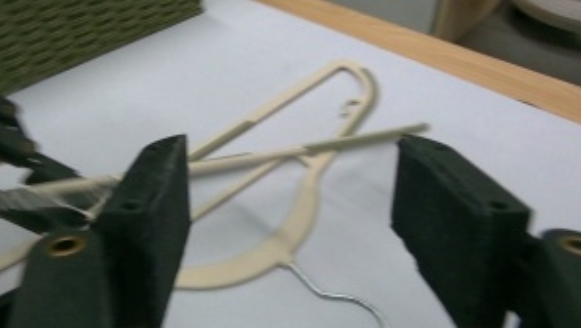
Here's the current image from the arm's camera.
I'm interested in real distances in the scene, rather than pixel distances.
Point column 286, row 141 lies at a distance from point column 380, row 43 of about 0.224 m.
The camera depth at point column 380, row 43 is 0.502 m.
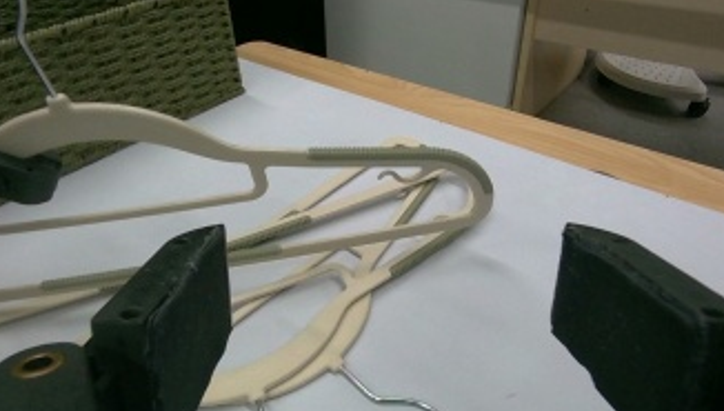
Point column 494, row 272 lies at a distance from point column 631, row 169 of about 0.201 m.
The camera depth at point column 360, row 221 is 0.359 m.
